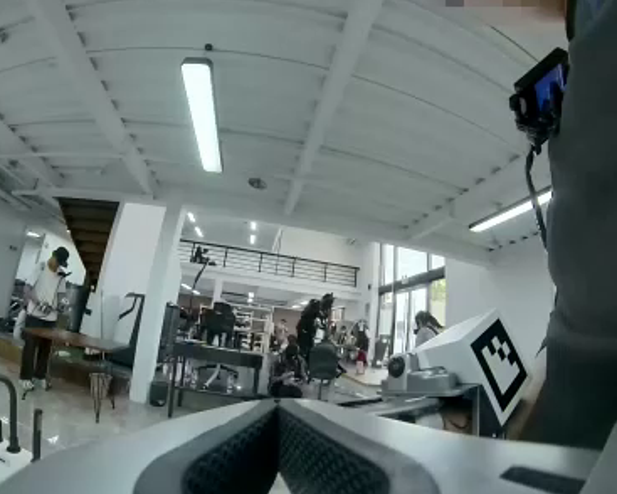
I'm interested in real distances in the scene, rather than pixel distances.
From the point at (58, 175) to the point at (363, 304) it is 6.8 m.
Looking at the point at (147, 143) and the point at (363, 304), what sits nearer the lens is the point at (147, 143).
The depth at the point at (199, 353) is 2.5 m.
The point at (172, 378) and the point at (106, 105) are 2.9 m apart.
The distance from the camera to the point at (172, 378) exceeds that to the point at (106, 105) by 0.6 m.
